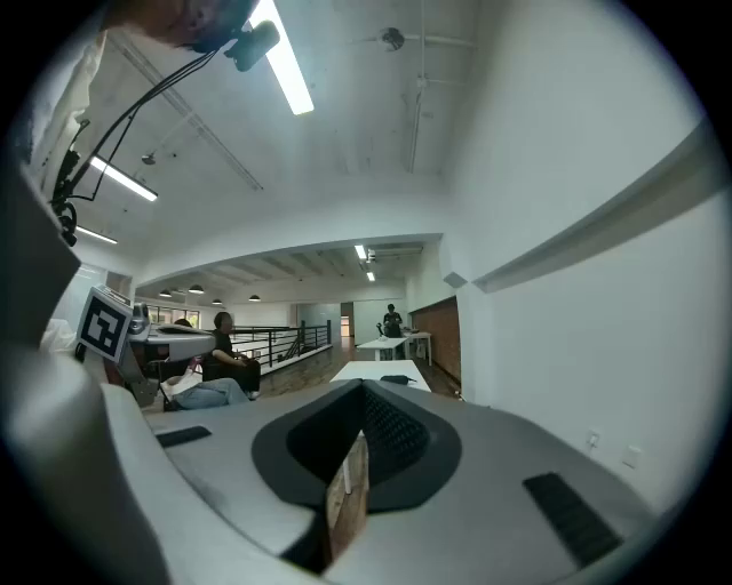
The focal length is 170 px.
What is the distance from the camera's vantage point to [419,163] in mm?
1884

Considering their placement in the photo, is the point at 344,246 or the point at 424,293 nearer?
the point at 344,246

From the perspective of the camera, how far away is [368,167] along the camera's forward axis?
6.897ft

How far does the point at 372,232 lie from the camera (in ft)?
6.483

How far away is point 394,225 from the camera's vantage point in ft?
6.427

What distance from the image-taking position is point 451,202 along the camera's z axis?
1.861 meters

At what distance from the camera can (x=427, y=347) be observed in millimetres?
3812

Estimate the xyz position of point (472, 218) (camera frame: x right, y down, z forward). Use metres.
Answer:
(1.040, -0.701, 1.463)

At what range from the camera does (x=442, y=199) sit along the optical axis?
1938mm

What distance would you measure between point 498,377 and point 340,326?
481.0cm

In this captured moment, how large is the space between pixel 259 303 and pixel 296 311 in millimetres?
1554

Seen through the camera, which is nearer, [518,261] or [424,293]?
[518,261]

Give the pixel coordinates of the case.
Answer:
(396, 378)

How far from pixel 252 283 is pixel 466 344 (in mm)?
6789

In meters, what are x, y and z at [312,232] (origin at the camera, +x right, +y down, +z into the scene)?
(-0.672, -0.729, 2.060)

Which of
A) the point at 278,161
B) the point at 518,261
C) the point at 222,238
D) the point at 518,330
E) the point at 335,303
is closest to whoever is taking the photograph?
the point at 518,261

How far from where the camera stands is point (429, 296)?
3.468m

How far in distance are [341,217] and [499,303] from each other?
6.537 feet

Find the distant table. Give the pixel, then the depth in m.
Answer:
[373, 370], 1.288 m
